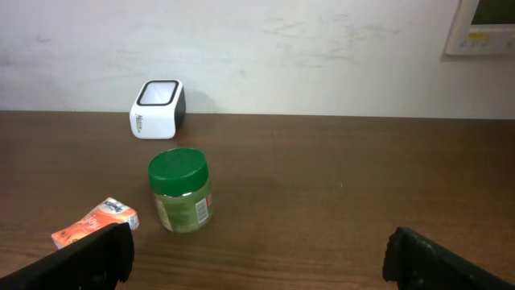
**Question:** Compared with the snack bag @ [111, 212], is the barcode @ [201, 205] on the right or the left in the picture?
**Answer:** Right.

**Question:** Hey, if someone wanted to slide the jar so it lines up with the gripper, would they push it right or left in the photo?
**Answer:** Right.

**Question:** In this photo, which way must the snack bag @ [111, 212] travel vertically to reach the jar: up or down?
**Answer:** Up.

